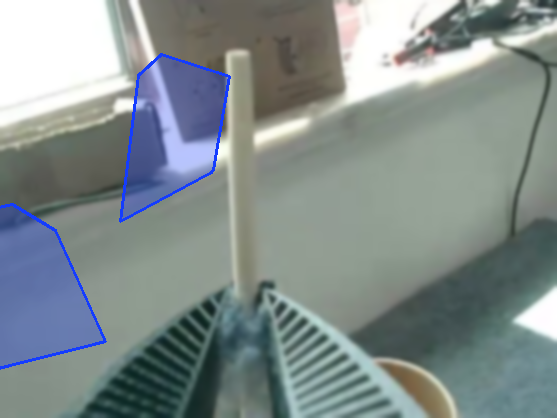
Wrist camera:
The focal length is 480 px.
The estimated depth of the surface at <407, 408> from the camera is eighty-five millimetres.
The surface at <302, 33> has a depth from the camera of four hundred seventy millimetres.
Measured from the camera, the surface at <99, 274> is three hundred eighty-seven millimetres away.
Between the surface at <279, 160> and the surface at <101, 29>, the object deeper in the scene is the surface at <101, 29>.
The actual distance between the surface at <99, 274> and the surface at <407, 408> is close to three hundred forty-seven millimetres.
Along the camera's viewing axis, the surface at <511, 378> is four hundred fifty-two millimetres out.
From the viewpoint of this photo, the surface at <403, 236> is five hundred seventy-two millimetres away.
